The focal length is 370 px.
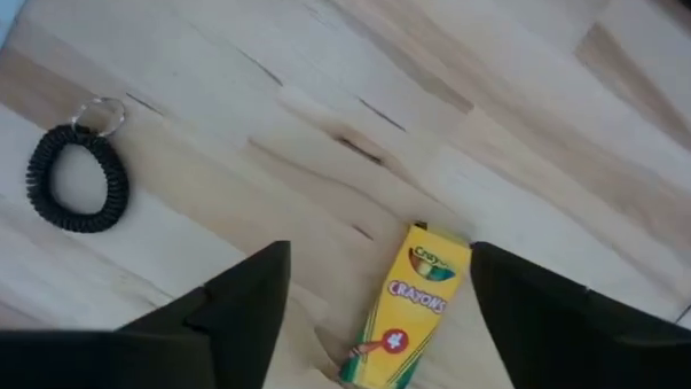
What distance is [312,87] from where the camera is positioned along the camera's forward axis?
18.3cm

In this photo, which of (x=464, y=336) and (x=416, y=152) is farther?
(x=464, y=336)

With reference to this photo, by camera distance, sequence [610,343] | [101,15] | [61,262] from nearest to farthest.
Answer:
[610,343] < [101,15] < [61,262]

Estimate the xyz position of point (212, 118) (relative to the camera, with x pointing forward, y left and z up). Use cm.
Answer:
(18.5, 6.6, 3.8)

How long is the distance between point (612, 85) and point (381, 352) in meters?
0.182

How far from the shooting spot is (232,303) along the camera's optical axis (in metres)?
0.067

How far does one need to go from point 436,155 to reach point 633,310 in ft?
0.436

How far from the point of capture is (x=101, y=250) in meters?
0.198

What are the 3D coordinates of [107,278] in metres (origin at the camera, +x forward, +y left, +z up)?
(0.201, 0.129, -0.045)

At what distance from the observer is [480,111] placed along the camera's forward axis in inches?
7.38

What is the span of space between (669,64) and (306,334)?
236 millimetres

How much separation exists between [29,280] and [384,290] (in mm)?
191

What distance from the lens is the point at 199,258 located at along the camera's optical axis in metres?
0.200

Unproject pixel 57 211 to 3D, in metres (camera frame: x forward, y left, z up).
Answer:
(0.188, 0.146, -0.009)

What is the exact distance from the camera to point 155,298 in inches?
8.05

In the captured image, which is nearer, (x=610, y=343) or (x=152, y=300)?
(x=610, y=343)

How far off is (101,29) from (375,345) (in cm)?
20.8

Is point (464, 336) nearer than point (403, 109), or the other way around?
point (403, 109)

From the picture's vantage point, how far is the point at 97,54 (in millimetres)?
177

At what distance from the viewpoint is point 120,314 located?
0.675 ft

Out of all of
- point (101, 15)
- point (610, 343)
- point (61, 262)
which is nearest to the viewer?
point (610, 343)

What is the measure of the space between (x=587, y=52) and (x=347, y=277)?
16.7cm

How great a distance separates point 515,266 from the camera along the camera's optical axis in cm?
8.6
